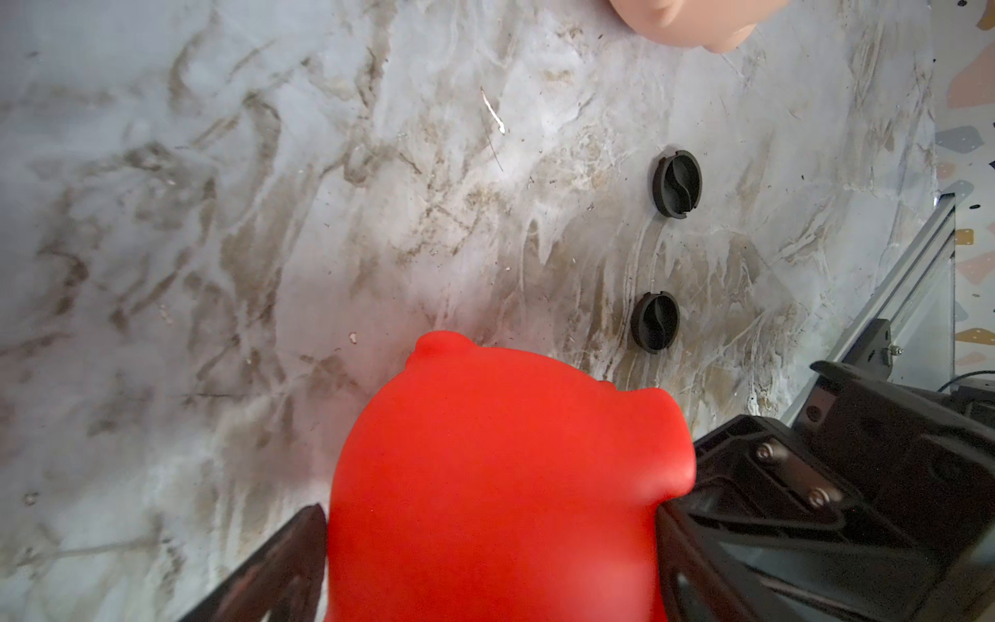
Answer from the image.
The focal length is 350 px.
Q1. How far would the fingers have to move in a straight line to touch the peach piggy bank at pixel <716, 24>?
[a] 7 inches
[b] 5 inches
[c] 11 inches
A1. a

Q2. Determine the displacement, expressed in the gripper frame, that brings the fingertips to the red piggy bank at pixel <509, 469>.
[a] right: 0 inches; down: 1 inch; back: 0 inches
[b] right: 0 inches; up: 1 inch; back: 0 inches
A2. b

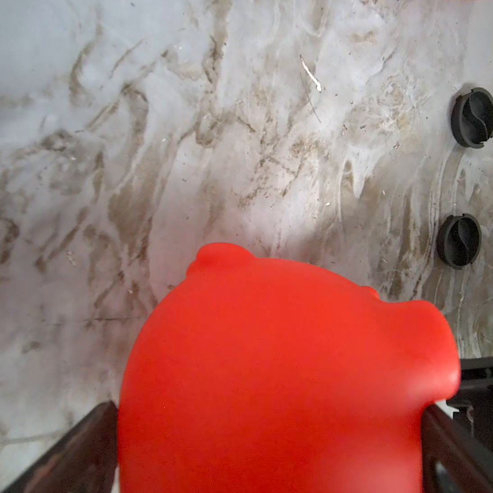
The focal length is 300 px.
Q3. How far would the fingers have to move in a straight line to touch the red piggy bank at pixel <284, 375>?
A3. 1 inch

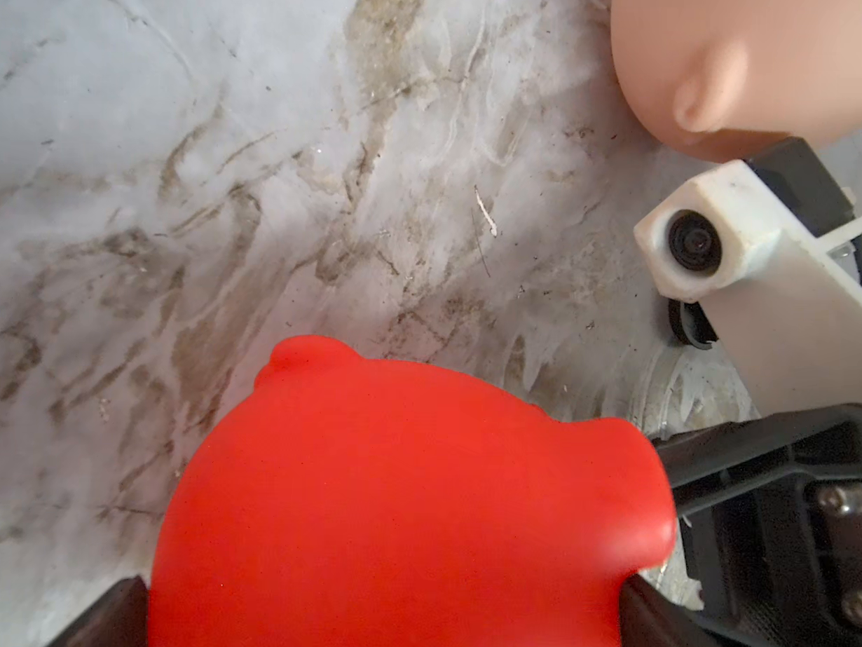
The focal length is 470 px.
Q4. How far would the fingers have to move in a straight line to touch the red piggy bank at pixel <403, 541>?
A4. 1 inch

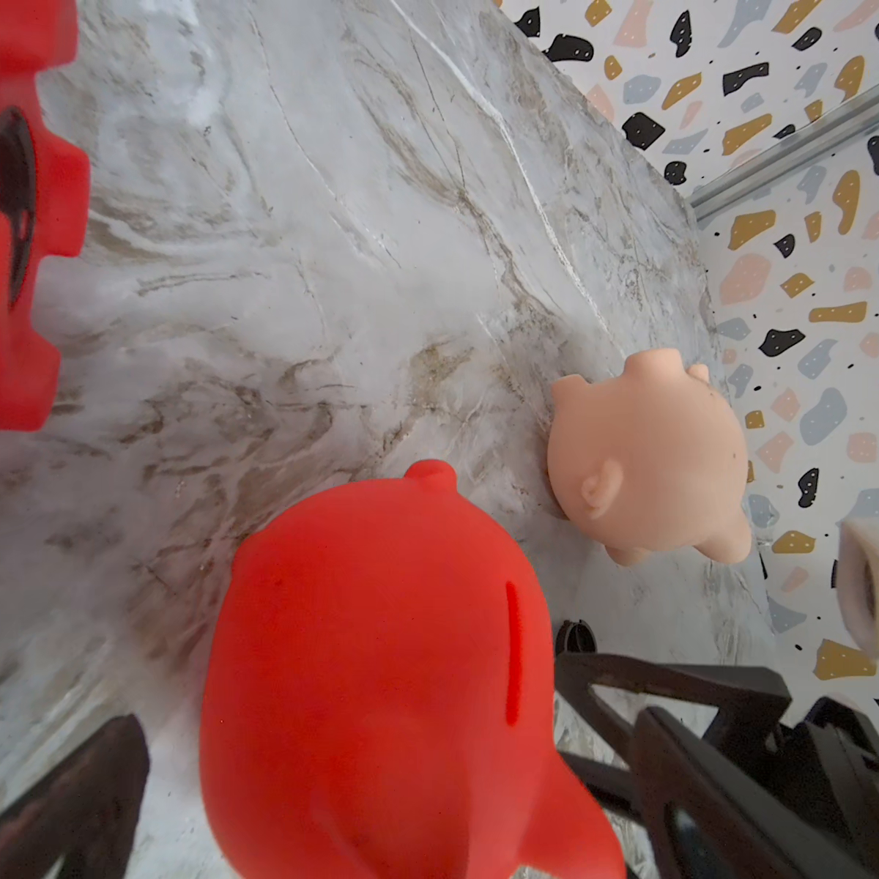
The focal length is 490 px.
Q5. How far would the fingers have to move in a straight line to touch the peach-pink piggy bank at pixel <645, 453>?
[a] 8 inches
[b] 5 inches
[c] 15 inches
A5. a

